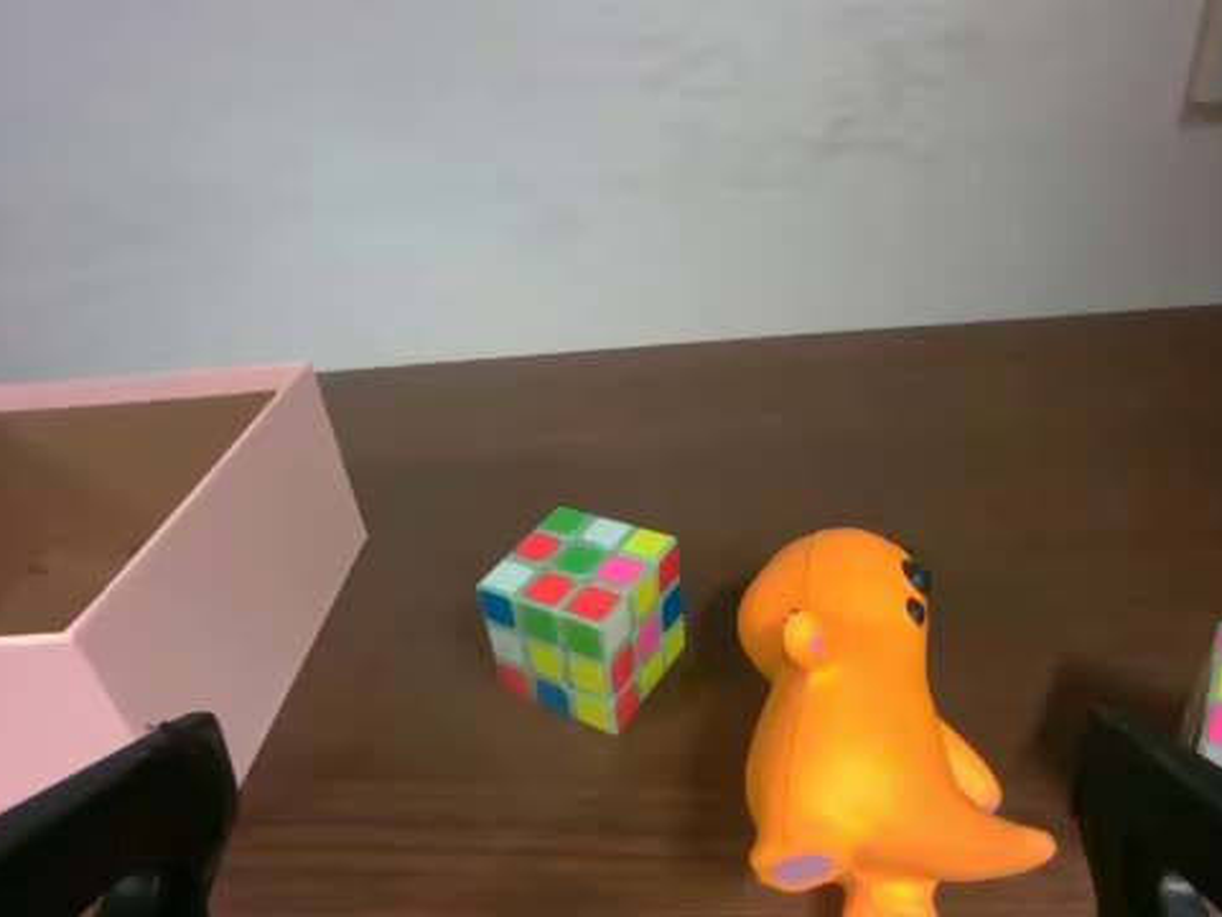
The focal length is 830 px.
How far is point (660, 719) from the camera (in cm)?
31.7
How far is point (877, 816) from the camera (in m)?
0.217
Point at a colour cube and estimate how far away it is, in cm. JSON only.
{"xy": [579, 594], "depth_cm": 29.8}
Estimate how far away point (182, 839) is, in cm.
8.5
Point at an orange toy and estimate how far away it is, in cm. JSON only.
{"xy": [874, 793], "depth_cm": 22.0}
